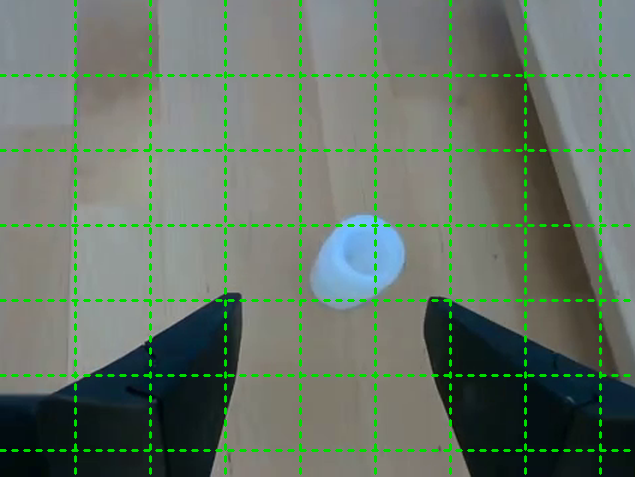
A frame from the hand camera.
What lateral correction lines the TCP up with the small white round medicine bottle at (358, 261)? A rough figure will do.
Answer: Right 14 millimeters
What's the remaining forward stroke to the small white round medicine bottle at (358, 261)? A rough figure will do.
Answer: 63 millimeters
